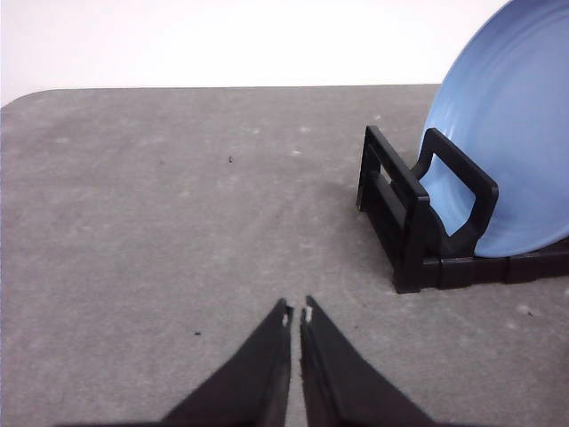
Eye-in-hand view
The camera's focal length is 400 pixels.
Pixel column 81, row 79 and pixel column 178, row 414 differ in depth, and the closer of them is pixel column 178, row 414.
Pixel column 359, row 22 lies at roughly 654 mm from the camera.
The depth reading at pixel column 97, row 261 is 314 mm.
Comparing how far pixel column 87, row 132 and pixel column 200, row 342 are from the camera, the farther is pixel column 87, row 132.
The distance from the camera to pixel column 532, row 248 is 247 mm.
